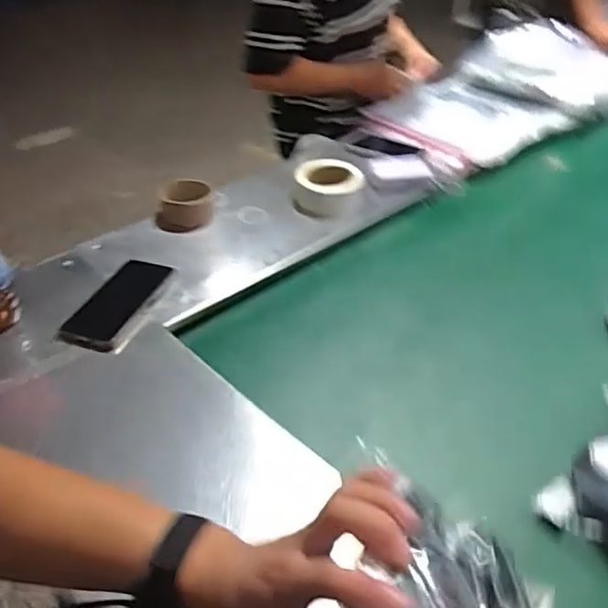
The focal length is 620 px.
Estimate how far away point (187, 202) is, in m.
0.963
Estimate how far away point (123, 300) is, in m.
0.814
